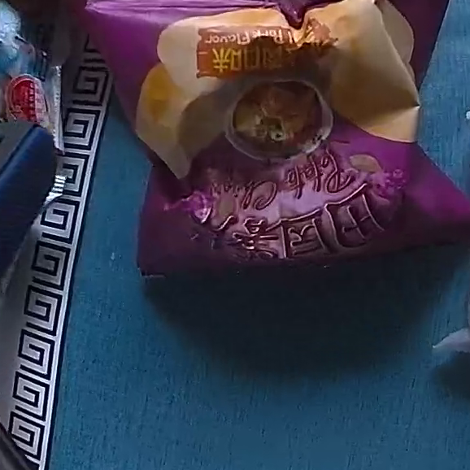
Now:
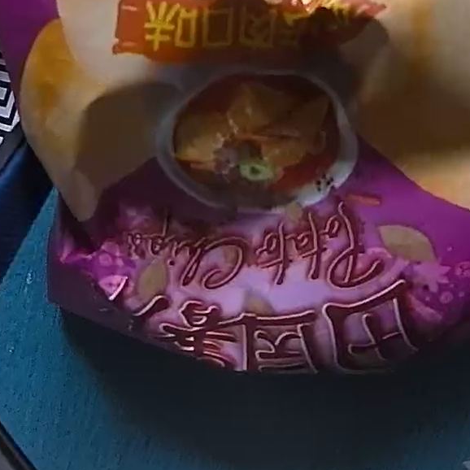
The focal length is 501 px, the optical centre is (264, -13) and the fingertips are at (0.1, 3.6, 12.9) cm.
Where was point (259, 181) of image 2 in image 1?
[281, 141]
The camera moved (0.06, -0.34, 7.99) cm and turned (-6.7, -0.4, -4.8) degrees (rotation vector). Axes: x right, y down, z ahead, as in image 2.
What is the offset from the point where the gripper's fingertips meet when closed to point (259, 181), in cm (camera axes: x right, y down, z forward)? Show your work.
Match in image 1: (281, 141)
Lens distortion: large, but it mostly cancels out here
With the camera's turn undone = (281, 141) rotated by (6.7, 0.4, 4.8) degrees = (274, 80)
Disparity in y = 80 - 181 = -101 px
Pixels from centre = 80 - (-13) = 93 px
Depth = (focal length * move down - pixels from centre * move ahead) / disparity = (501 * (-0.34) - 93 * 7.99) / (-101) = (-170.34 - 743.07) / (-101) = -913.41 / (-101) = 9.0 cm
Right of the camera: about -0.1 cm
Down from the camera: about 3.7 cm
From the fingertips = (right, down, depth) - fingertips = (-0.1, 3.7, 9.0) - (0.1, 3.6, 12.9) = (-0.2, 0.1, -3.9) cm
Would the fingertips close on that exact spot? maybe
